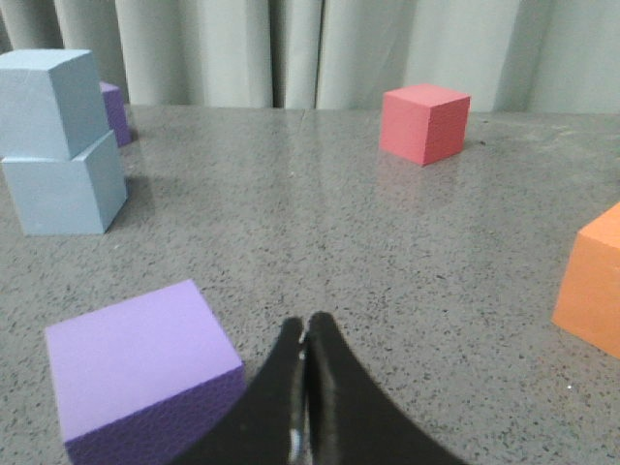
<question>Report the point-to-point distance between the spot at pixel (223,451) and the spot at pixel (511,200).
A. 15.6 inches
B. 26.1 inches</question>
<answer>A</answer>
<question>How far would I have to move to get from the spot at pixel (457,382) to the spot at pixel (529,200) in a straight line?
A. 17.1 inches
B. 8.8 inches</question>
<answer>B</answer>
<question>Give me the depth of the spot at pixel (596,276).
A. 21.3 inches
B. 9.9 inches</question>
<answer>B</answer>
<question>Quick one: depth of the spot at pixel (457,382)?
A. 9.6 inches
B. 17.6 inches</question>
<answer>A</answer>
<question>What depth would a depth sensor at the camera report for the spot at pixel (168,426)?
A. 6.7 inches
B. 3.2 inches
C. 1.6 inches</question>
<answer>A</answer>
